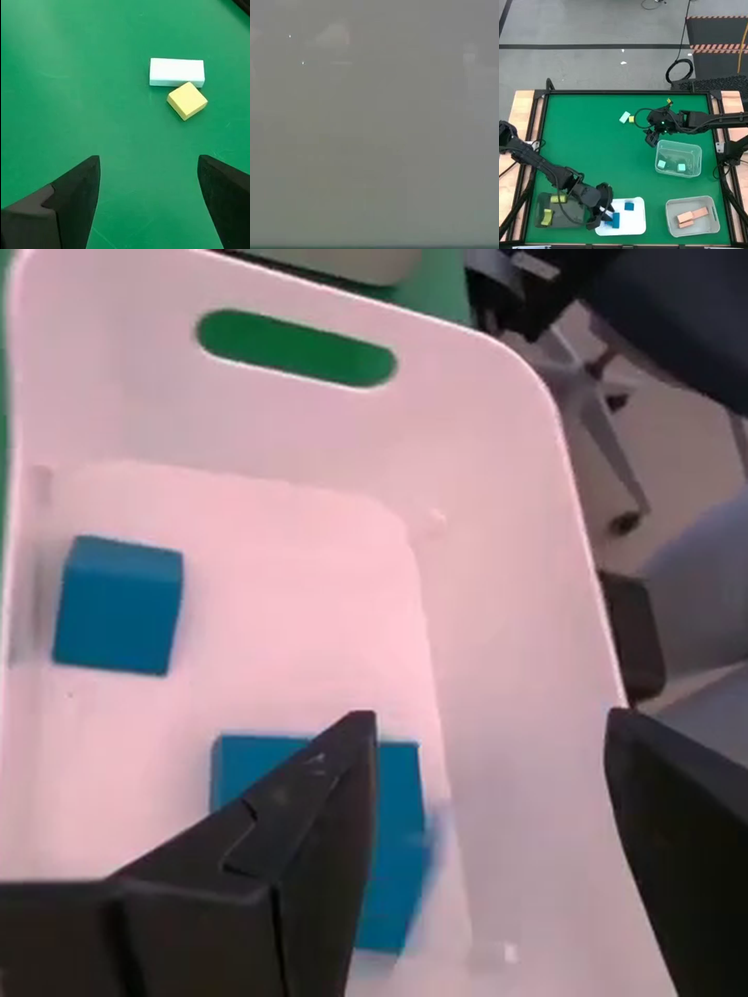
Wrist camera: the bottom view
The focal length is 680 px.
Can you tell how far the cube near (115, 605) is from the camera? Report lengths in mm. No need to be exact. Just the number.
179
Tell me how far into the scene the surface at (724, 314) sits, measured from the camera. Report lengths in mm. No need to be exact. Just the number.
980
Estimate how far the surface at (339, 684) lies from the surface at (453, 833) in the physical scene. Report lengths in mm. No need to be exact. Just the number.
57
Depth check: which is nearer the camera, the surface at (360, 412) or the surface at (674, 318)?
surface at (360, 412)
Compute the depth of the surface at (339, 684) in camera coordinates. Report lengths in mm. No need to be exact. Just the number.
206
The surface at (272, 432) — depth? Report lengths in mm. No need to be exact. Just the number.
209
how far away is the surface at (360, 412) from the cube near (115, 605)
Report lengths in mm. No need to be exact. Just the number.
91
